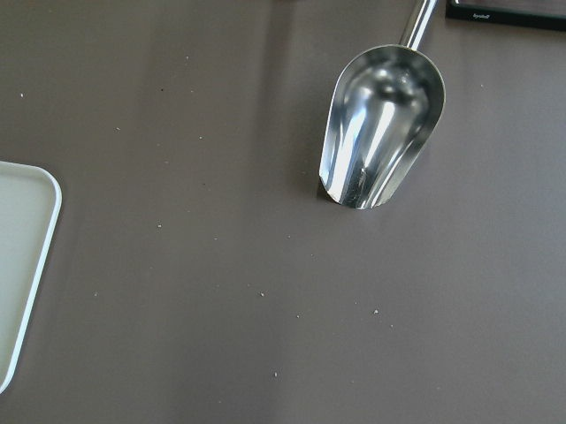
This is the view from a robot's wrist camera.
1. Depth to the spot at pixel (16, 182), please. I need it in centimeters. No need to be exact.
Approximately 40 cm.
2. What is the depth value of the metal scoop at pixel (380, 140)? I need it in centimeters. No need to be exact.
Looks like 37 cm.
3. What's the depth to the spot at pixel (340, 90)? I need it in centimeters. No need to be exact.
The camera is 37 cm from the spot at pixel (340, 90).
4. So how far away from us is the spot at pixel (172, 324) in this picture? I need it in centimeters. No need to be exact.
It's roughly 37 cm from the lens.
